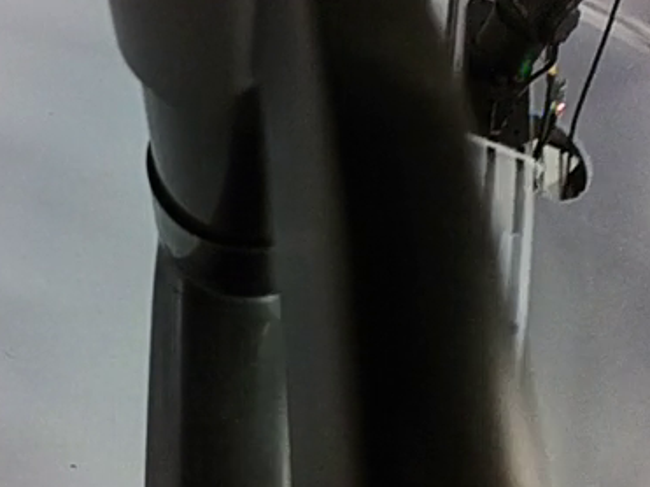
How far does the surface at (18, 393) lie from the point of view of this shot?
Approximately 34.2 cm
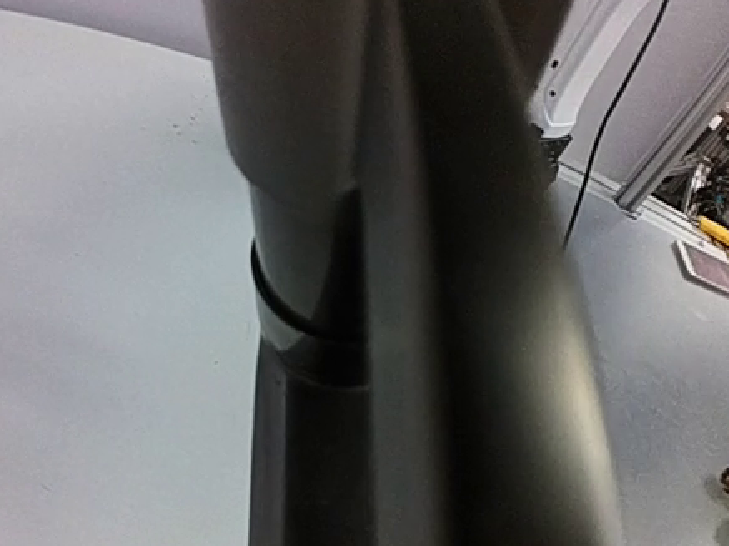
How far does the surface at (267, 107) lie from the point of view of this shot?
Approximately 5.6 cm
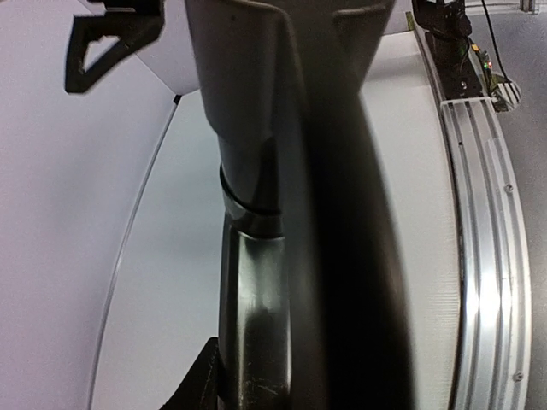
How far does the surface at (138, 326) lie from the point of view of this shot?
Approximately 53.3 cm
